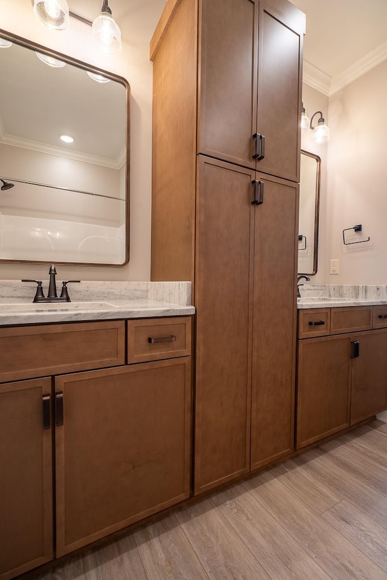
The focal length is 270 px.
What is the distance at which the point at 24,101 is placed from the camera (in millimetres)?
1350

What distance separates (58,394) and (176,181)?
1.05m

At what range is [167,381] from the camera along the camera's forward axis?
3.68ft

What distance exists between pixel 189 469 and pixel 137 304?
79cm

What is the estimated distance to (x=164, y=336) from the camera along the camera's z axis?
1110 mm

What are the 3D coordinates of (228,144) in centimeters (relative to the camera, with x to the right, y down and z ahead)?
(16, -67, 125)

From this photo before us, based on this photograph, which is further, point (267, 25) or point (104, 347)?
point (267, 25)

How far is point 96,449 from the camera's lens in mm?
979

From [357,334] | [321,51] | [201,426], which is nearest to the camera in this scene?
[201,426]

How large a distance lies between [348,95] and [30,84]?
8.21 feet

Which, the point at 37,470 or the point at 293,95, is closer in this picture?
the point at 37,470

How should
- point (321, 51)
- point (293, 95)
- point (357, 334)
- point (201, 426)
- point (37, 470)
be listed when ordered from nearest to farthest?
point (37, 470), point (201, 426), point (293, 95), point (357, 334), point (321, 51)

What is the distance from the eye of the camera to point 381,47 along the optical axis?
2.12 metres

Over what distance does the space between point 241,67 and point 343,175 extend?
1.60 m

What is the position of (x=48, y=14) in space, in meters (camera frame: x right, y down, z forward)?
(-0.66, -1.25, 1.24)

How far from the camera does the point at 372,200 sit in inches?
87.4

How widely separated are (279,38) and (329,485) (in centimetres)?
232

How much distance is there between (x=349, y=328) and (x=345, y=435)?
2.46 ft

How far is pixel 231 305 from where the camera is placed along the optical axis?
1279 mm

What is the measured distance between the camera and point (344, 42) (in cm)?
211

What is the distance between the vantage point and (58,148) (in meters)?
1.43

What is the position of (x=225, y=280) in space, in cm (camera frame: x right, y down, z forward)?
(15, -4, 126)

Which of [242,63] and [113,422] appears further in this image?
[242,63]
